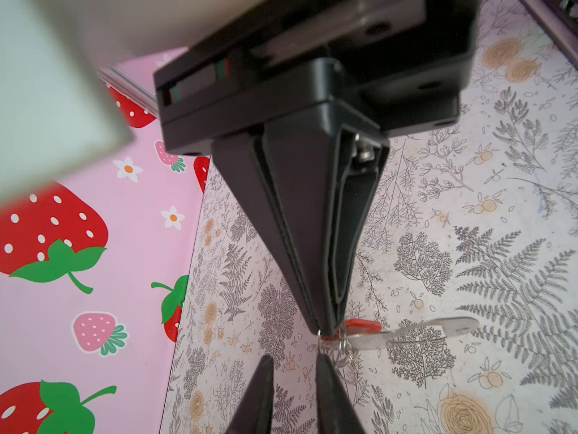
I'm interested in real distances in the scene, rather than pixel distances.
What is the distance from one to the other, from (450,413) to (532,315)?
11.0 cm

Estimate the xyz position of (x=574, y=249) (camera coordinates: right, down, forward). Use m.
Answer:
(0.246, 0.026, 0.200)

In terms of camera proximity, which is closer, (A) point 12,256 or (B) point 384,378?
(B) point 384,378

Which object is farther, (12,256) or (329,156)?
(12,256)

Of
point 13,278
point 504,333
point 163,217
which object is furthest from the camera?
point 163,217

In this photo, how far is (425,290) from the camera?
10.26 inches

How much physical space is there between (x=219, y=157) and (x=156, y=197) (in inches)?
25.78

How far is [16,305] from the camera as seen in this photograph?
41.0 cm

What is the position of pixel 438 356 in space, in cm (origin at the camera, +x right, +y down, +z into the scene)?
(15.0, 13.0, 23.2)

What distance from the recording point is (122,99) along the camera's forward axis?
2.191ft

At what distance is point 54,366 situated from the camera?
417 mm

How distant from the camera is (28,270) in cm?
43.3

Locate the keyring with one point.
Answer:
(432, 332)

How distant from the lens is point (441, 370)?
0.741 feet

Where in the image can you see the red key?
(361,326)

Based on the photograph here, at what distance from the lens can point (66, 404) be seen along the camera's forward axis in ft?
1.350

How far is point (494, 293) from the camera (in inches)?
8.77

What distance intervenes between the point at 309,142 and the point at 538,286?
270 millimetres

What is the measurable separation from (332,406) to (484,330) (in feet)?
0.769
